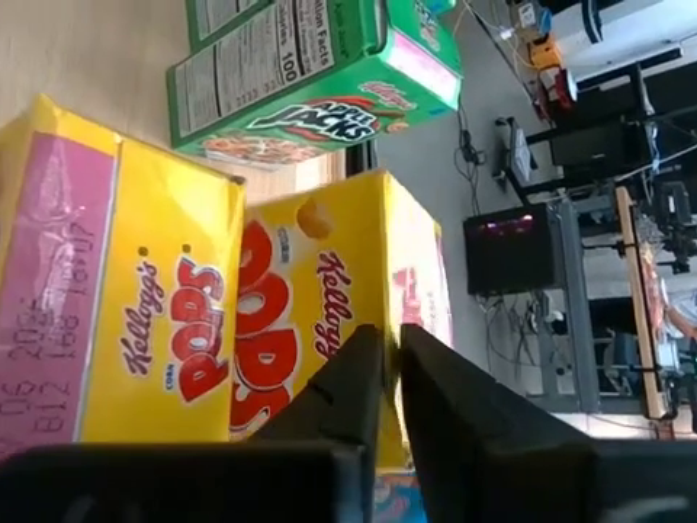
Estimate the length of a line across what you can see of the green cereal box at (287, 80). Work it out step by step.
Real size ≈ 13.4 cm
Edges: (171, 116), (447, 32)
Apparent size = √((447 − 171)² + (116 − 32)²) = 288 px
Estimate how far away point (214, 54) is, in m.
0.214
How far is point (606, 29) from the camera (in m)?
4.170
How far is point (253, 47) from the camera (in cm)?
19.8
